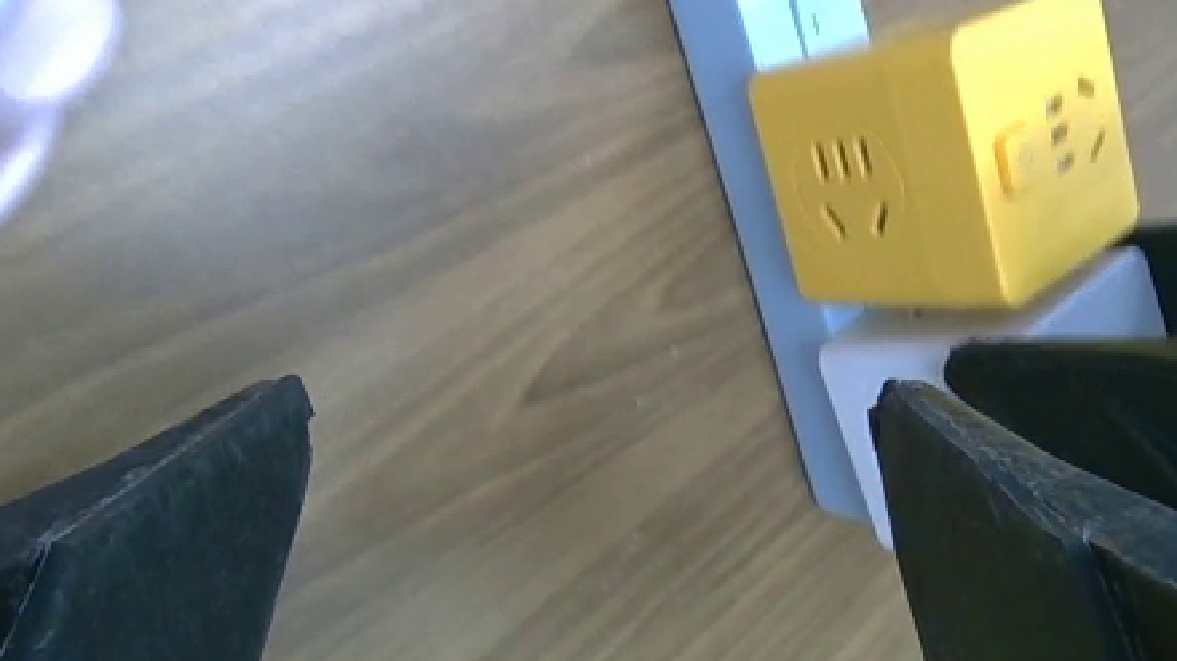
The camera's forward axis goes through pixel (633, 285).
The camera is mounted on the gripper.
Please provide the camera-relative position of the yellow cube socket as an (x, y, z) triple in cm, using the convention x right, y down, z forward.
Answer: 6.5, -2.5, 21.4
